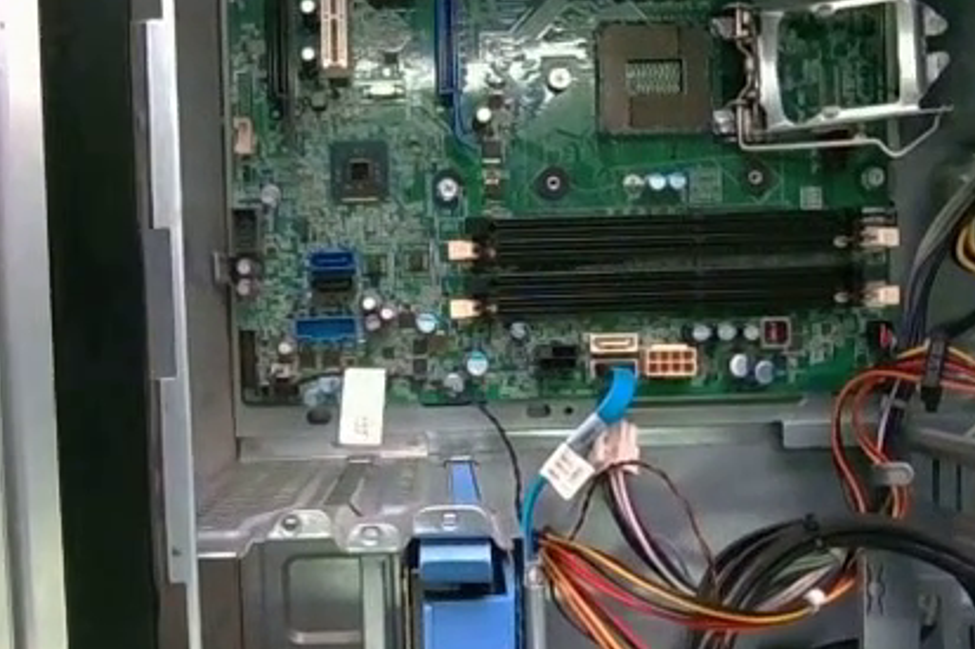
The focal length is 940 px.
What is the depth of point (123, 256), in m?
0.194
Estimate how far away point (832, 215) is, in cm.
34.0
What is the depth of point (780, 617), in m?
0.300
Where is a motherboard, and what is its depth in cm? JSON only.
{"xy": [553, 123], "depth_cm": 34.7}
